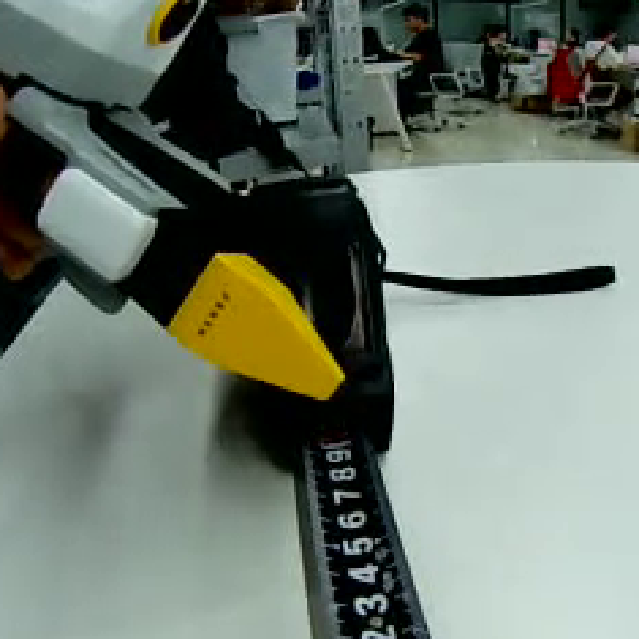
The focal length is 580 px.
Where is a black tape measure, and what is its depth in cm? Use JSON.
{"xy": [368, 618], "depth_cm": 13.0}
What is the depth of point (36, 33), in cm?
12.1
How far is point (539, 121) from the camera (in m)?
4.698
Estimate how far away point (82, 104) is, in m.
0.155
